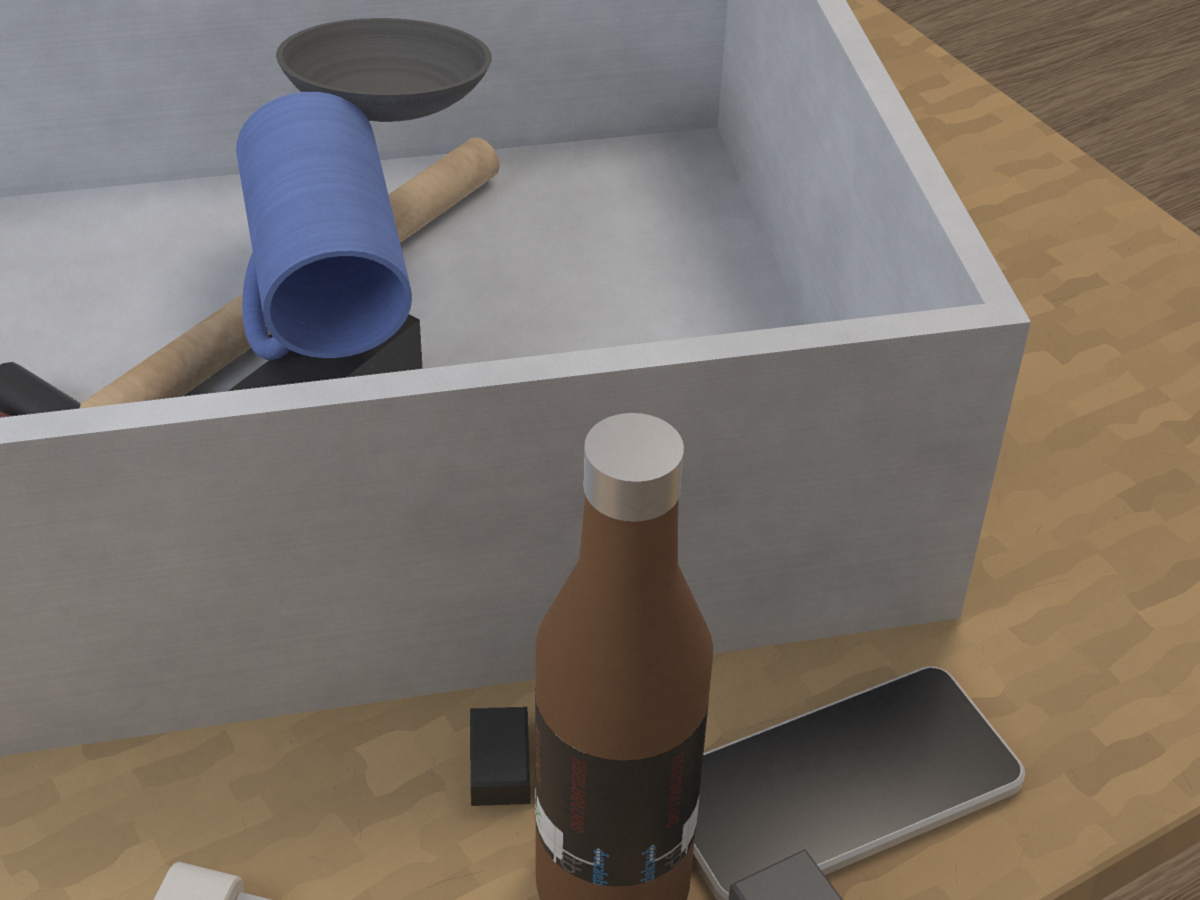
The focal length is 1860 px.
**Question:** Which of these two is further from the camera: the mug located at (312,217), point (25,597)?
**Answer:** The mug located at (312,217).

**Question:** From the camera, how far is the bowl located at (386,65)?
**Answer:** 94 cm.

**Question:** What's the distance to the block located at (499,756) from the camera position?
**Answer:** 74 cm.

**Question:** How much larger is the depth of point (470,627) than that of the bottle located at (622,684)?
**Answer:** 16 cm.

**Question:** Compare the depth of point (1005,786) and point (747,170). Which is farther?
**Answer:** Point (747,170).

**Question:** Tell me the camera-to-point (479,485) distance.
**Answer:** 70 cm.

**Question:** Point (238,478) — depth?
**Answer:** 68 cm.

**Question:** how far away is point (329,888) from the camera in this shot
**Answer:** 71 cm.

